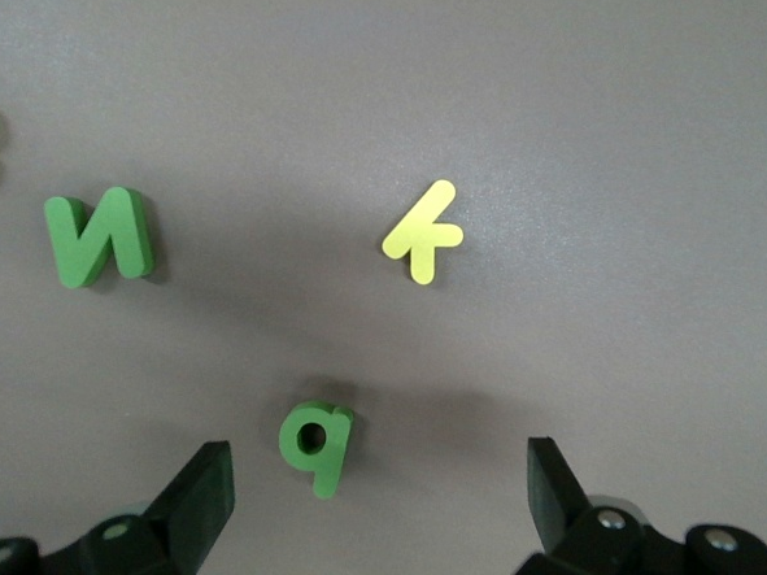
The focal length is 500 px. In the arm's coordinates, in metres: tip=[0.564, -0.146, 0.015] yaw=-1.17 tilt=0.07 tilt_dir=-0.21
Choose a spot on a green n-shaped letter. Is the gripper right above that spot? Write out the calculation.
Green n-shaped letter: at (83, 243)
Going straight down, the gripper lands at: (381, 424)
Error right in the image ~ -0.099 m
Error up in the image ~ 0.068 m
Image right, in the arm's axes = (cos(yaw), sin(yaw)) = (cos(-1.17), sin(-1.17)) = (0.390, -0.921)
Image up, in the arm's axes = (-sin(yaw), cos(yaw)) = (0.921, 0.390)
Move = error right * image right + error up * image up = -0.099 * (0.390, -0.921) + 0.068 * (0.921, 0.390) = (0.024, 0.118) m
Goal = tip + move = (0.564, -0.146) + (0.024, 0.118) = (0.588, -0.028) m
Distance to move = sqrt(0.024**2 + 0.118**2) = 0.120 m
Lined up (within 0.02 m)? 0.120 >= 0.02, so no
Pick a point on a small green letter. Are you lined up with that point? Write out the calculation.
Small green letter: at (314, 432)
Going straight down, the gripper lands at: (381, 424)
Error right in the image ~ -0.025 m
Error up in the image ~ -0.003 m
Image right, in the arm's axes = (cos(yaw), sin(yaw)) = (cos(-1.17), sin(-1.17)) = (0.390, -0.921)
Image up, in the arm's axes = (-sin(yaw), cos(yaw)) = (0.921, 0.390)
Move = error right * image right + error up * image up = -0.025 * (0.390, -0.921) + (-0.003) * (0.921, 0.390) = (-0.013, 0.022) m
Goal = tip + move = (0.564, -0.146) + (-0.013, 0.022) = (0.551, -0.124) m
Distance to move = sqrt((-0.013)**2 + 0.022**2) = 0.026 m
Lined up (within 0.02 m)? 0.026 >= 0.02, so no
